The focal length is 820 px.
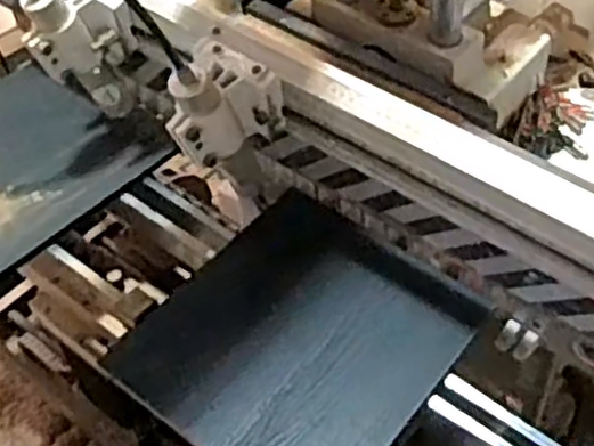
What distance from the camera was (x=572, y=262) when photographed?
2.079 ft

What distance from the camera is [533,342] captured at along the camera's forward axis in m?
0.793

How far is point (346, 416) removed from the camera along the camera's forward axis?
0.748 meters

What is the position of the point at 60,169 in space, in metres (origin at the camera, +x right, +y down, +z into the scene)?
(-0.267, -0.063, 0.972)

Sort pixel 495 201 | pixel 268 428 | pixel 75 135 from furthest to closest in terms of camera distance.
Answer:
1. pixel 75 135
2. pixel 268 428
3. pixel 495 201

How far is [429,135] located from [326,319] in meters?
0.240

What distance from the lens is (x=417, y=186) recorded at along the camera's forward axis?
2.335ft

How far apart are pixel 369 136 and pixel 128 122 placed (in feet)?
1.304

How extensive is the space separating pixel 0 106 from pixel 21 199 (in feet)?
0.516

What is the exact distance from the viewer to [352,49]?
103.0 centimetres

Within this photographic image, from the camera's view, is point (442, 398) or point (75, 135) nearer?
point (442, 398)

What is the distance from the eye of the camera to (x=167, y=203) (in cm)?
95.3

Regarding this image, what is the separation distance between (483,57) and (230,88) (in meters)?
0.380

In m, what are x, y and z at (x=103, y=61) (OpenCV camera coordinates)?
(-0.210, -0.178, 0.919)

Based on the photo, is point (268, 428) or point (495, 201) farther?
point (268, 428)

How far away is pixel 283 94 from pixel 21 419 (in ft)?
3.865

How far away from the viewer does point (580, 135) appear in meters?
1.073

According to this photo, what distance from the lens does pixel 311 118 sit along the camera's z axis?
74.8cm

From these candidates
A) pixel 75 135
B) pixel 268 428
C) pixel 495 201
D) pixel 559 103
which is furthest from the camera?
pixel 559 103

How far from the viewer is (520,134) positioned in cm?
102.3

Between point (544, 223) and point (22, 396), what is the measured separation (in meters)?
1.352

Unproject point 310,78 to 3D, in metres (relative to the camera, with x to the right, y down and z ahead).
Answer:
(0.013, -0.130, 0.733)
